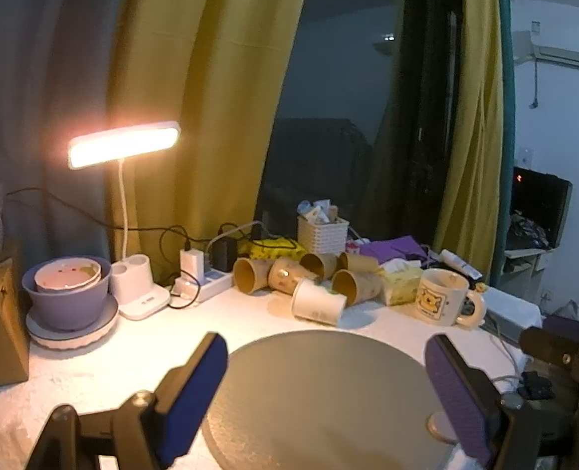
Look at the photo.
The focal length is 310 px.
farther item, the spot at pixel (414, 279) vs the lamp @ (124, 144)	The spot at pixel (414, 279)
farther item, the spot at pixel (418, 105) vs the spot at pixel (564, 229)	The spot at pixel (564, 229)
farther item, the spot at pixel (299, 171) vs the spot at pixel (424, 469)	The spot at pixel (299, 171)
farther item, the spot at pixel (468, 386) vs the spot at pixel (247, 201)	The spot at pixel (247, 201)
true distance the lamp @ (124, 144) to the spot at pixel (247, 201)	344 mm
